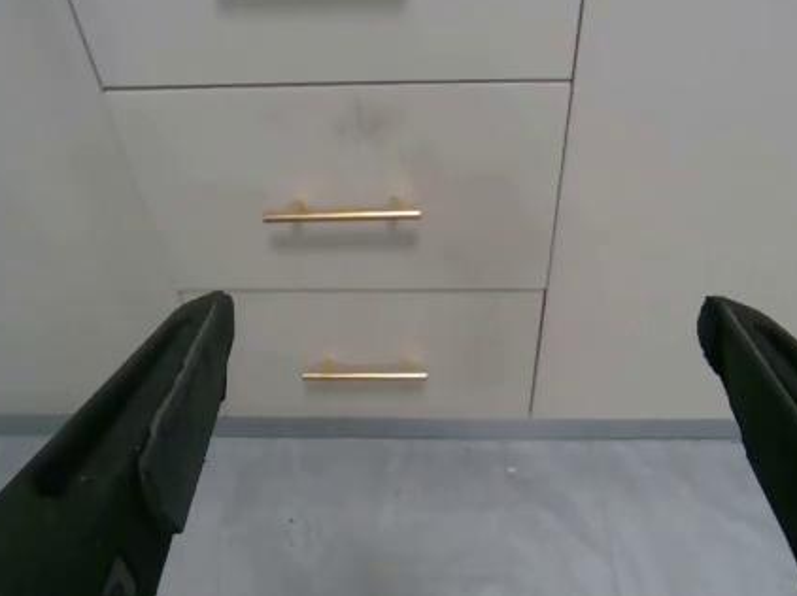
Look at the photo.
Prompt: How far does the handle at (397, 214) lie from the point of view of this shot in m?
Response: 0.605 m.

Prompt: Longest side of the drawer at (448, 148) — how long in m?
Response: 0.401 m.

